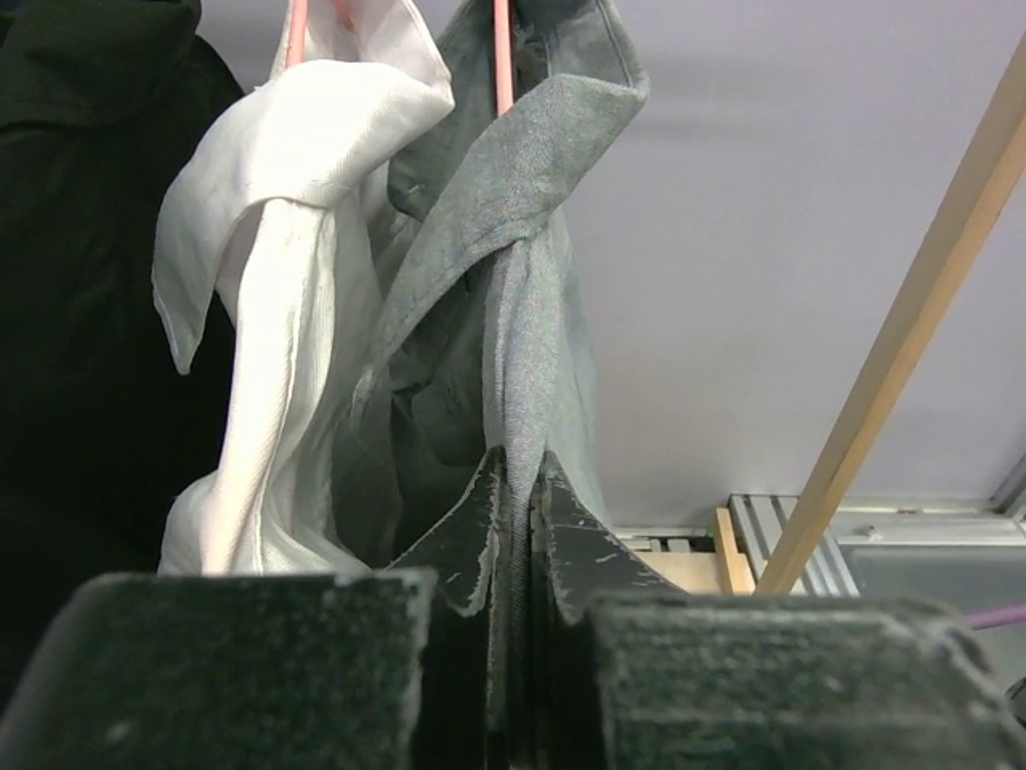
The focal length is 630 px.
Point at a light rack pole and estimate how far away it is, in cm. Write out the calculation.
Position in the image: (914, 321)
Opposite edges: (888, 313), (933, 335)
Size in the image = sqrt((933 - 888)^2 + (335 - 313)^2) = 50 px
Real size ≈ 2.3 cm
Depth = focal length * real size / size in the image = 630 * 2.3 / 50 = 29.0 cm
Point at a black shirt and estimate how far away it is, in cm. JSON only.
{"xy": [80, 321], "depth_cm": 17.6}
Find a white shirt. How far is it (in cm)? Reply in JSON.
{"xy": [305, 193], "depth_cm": 15.3}
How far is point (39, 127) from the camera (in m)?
0.164
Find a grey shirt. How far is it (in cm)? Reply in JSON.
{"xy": [545, 241], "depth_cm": 14.6}
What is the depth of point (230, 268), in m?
0.166
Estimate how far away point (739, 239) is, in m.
0.478
